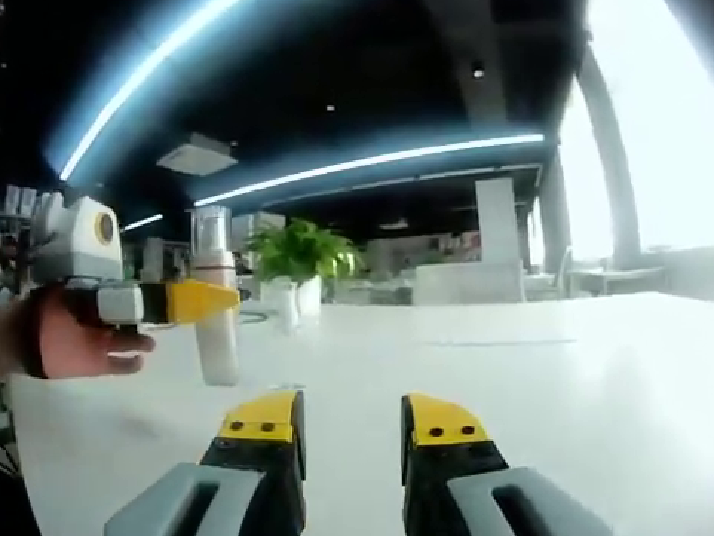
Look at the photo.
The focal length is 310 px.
depth from camera for the point at (407, 324)
Report lengths in m.
About 0.78 metres.
Checking: how far is the point at (126, 210) from my camera right now in m?
4.65 metres from the camera.
Could you check which is nearer to the camera, the point at (126, 132) or the point at (132, 46)?
The point at (132, 46), I think.
